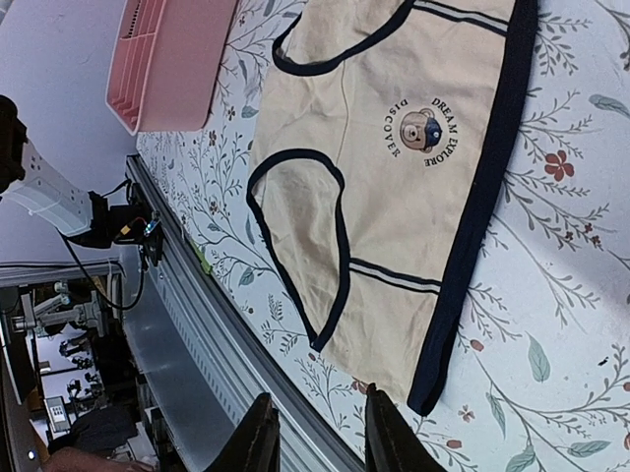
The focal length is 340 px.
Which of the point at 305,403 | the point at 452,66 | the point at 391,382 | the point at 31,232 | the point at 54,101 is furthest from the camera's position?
the point at 31,232

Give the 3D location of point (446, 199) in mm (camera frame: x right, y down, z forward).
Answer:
(68, -18, 168)

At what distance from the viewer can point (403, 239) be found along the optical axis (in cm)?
19.0

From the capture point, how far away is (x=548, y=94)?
0.121 m

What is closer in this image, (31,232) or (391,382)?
(391,382)

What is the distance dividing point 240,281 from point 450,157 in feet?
0.768

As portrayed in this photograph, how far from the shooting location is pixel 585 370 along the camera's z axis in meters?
0.115

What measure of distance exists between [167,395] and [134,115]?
54.9 centimetres

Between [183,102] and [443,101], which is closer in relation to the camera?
[443,101]

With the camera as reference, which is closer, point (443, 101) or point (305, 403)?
point (443, 101)

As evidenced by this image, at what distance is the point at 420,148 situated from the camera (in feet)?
0.578

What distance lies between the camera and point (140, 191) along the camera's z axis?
0.567 meters

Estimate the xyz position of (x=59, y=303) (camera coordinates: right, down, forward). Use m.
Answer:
(-1.057, 0.286, 1.081)

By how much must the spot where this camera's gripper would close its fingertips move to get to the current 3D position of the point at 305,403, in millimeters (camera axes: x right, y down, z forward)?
(-12, 107, 195)

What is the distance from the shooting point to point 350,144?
21.2 cm

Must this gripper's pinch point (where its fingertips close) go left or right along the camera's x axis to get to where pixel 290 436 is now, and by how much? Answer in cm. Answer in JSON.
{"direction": "left", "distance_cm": 2.7}

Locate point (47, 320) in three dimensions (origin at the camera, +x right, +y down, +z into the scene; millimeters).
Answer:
(-1119, 359, 1055)

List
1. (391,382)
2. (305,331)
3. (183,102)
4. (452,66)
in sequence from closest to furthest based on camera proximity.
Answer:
1. (452,66)
2. (391,382)
3. (305,331)
4. (183,102)

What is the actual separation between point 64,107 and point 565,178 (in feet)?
2.564

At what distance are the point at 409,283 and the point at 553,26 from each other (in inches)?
6.36

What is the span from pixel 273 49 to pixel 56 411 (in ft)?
12.961

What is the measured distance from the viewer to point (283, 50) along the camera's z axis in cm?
25.2

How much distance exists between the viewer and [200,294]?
404 millimetres

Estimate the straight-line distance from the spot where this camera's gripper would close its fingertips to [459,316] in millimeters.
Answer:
105

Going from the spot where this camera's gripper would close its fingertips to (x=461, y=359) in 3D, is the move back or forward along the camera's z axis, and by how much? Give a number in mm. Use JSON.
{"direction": "forward", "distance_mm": 72}

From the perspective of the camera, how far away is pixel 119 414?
2.143 meters

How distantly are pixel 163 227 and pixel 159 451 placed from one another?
28.56 inches
